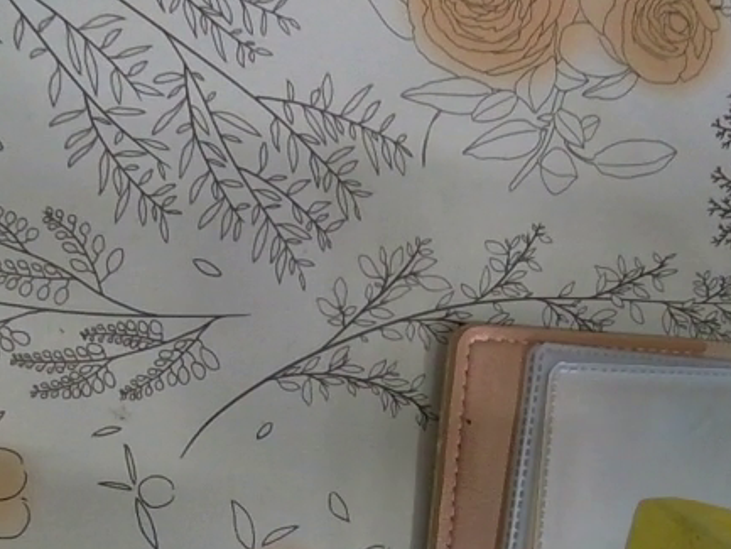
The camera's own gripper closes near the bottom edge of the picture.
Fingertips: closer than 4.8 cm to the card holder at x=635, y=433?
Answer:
No
